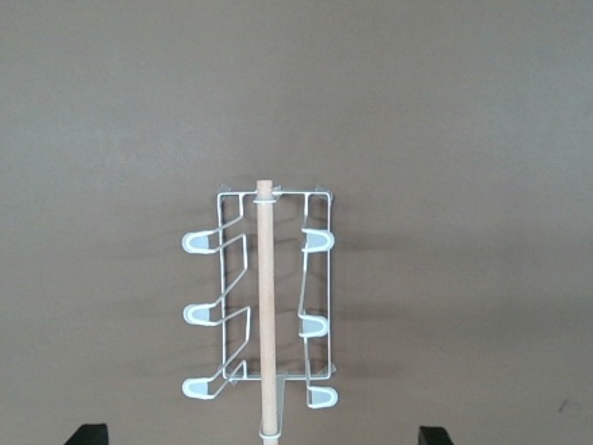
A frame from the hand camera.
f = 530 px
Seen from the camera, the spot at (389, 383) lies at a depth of 25.4 inches.
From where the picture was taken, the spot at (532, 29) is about 24.0 inches away.
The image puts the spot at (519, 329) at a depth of 25.1 inches.
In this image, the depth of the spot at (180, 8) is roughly 24.2 inches.
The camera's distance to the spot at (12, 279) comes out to 25.2 inches.
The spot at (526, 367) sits 25.2 inches from the camera.
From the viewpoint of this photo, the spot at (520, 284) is 24.9 inches away.
